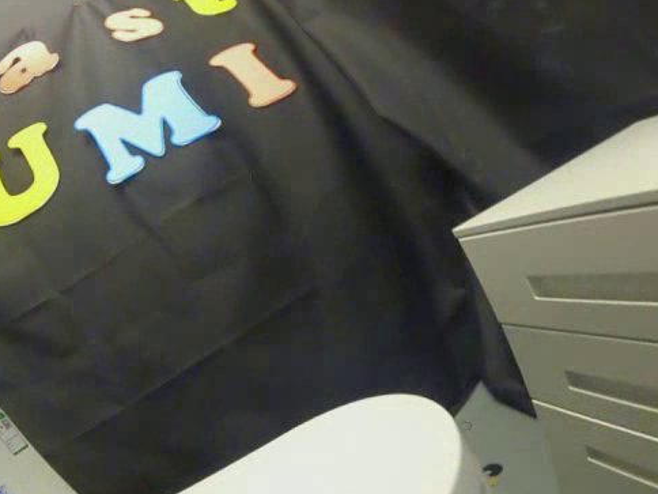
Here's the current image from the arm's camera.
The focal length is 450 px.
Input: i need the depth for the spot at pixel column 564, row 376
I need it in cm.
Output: ~45.6 cm
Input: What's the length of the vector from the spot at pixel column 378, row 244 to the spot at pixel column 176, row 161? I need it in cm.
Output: ~60.2 cm
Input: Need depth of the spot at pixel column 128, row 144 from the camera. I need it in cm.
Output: ~110.5 cm
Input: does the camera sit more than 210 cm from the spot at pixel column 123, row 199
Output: No
